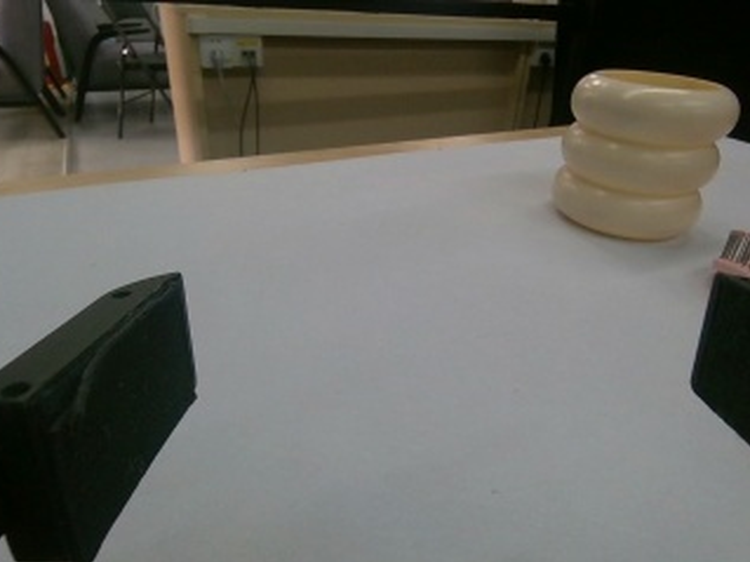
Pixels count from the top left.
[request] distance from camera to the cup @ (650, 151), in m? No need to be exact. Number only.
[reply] 0.32
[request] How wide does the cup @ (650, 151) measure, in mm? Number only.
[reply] 96
